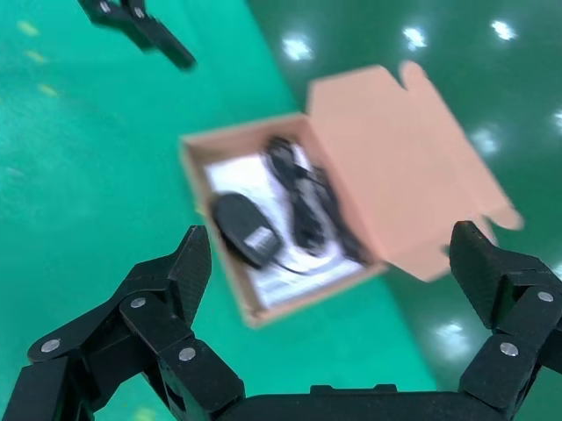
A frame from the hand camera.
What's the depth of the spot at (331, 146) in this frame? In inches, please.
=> 21.7 inches
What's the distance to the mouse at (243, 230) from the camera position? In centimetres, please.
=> 47.5 centimetres
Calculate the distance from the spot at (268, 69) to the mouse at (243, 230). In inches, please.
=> 12.5 inches
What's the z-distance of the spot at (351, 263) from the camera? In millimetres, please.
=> 513 millimetres
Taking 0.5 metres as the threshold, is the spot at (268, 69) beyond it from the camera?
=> yes
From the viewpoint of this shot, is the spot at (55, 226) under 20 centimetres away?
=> no
